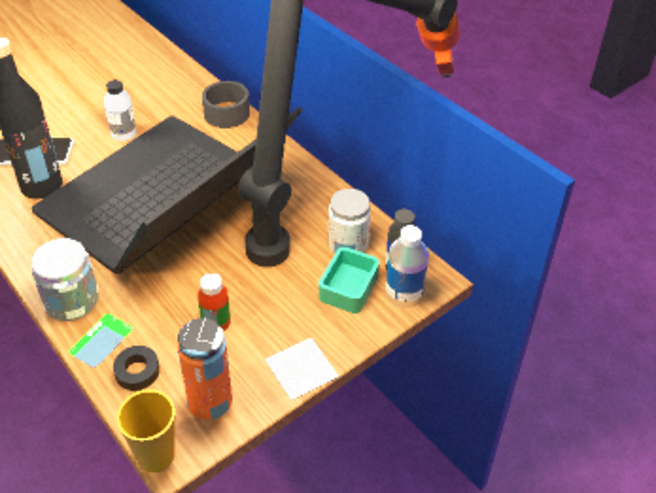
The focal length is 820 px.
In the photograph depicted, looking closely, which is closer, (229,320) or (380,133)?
(229,320)

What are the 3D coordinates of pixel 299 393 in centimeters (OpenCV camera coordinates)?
(-4.0, 20.4, 116.5)

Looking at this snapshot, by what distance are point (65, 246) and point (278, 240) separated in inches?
13.00

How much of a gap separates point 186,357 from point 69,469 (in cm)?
117.4

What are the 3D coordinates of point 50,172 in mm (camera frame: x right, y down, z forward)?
(-485, -128, 1403)

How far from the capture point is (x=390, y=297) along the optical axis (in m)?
1.275

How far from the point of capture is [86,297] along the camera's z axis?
1.226m

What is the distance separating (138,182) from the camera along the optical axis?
56.70 inches

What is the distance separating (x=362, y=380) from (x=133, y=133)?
3.316ft

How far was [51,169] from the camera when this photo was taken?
1403mm

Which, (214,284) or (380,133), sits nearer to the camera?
(214,284)

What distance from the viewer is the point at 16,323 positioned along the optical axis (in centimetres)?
233.8

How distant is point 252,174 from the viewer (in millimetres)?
1226

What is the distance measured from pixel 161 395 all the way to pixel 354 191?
45.3 cm

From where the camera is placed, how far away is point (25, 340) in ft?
7.542

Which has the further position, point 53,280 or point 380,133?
point 380,133

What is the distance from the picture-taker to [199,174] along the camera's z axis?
4.781 ft
